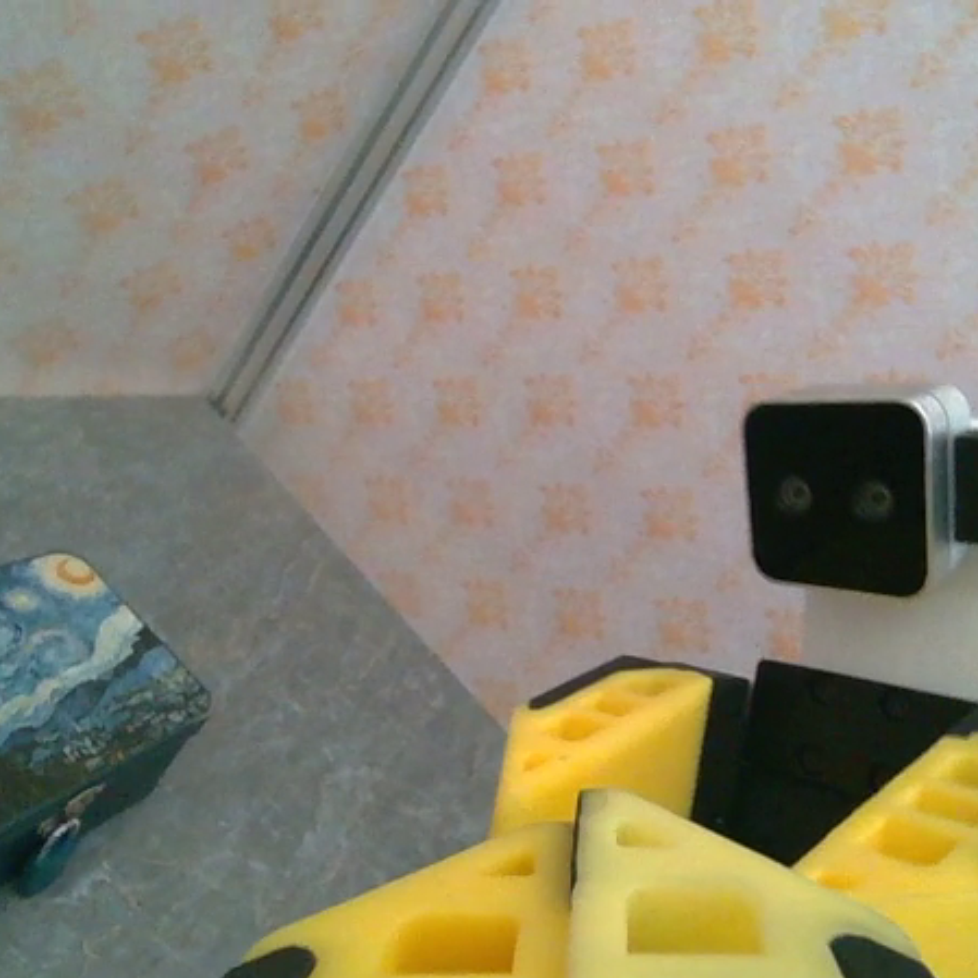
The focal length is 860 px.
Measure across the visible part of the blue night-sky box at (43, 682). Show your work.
True size ≈ 16.9 cm
Opposite edges: (43, 556), (43, 889)
Size in pixels = 889 - 556 = 333 px
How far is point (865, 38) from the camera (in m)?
0.603
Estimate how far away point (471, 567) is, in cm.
79.8
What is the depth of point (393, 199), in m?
0.778
